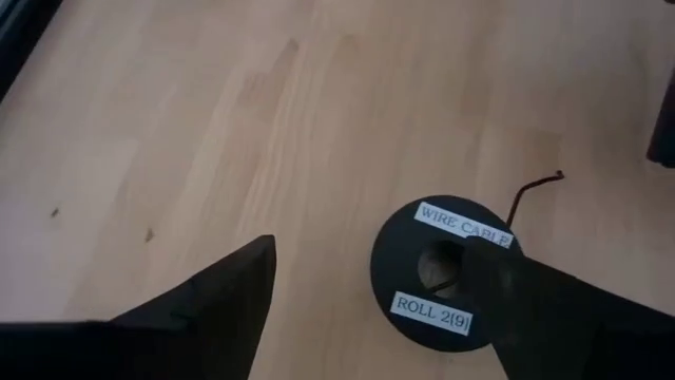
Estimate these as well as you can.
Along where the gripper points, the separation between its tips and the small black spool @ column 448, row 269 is 37 millimetres.
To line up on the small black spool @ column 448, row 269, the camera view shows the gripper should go down.
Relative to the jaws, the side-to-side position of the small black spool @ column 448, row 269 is 39 millimetres right.
